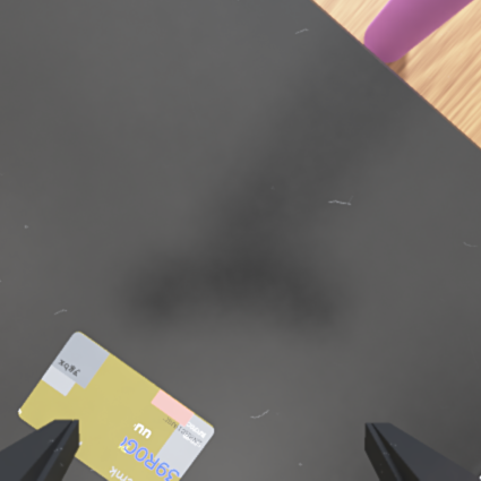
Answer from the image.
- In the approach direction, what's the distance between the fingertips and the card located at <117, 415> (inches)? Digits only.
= 2.5
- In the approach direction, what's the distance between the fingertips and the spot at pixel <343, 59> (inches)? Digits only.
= 2.7
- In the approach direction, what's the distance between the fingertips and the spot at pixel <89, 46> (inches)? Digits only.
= 2.8
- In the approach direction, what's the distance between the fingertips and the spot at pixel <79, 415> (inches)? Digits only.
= 2.5
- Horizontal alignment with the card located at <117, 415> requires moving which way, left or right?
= left
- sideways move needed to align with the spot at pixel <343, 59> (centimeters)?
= right: 5.8
